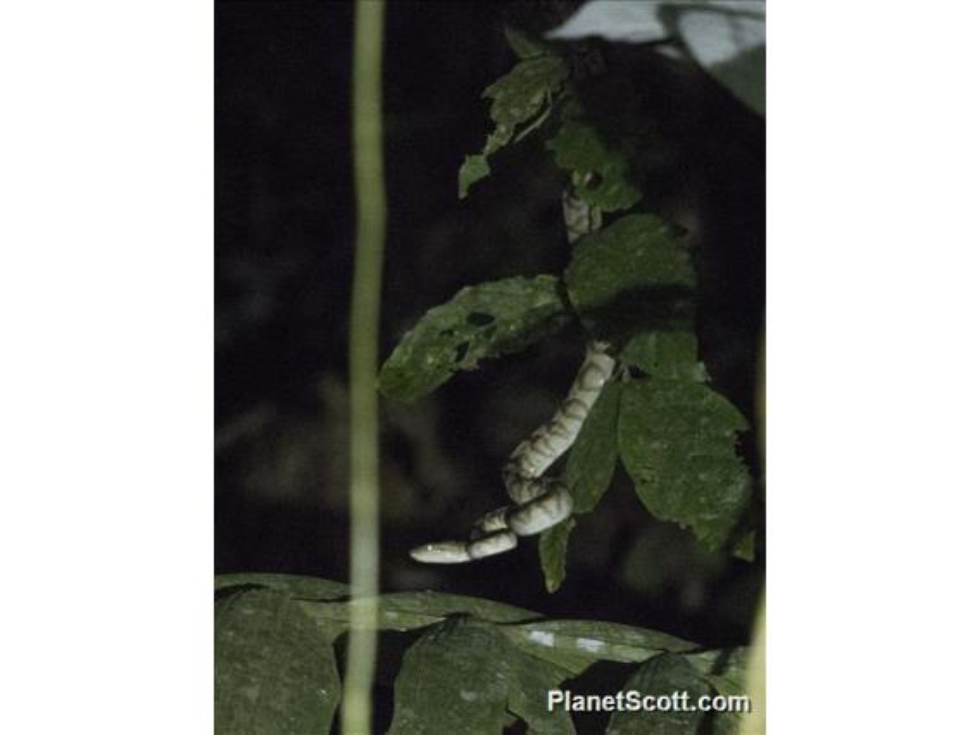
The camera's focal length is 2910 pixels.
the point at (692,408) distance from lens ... 1.46 m
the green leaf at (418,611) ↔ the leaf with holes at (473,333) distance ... 0.14 m
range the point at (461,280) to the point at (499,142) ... 0.07 m
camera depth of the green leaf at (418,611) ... 1.48 m
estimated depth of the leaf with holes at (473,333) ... 1.47 m
